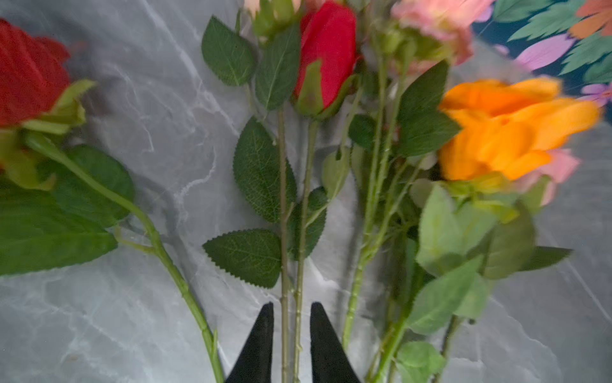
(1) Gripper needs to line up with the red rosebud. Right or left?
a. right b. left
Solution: a.
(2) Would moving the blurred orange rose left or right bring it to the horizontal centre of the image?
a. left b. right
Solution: a.
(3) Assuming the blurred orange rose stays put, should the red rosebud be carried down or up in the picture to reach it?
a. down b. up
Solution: a.
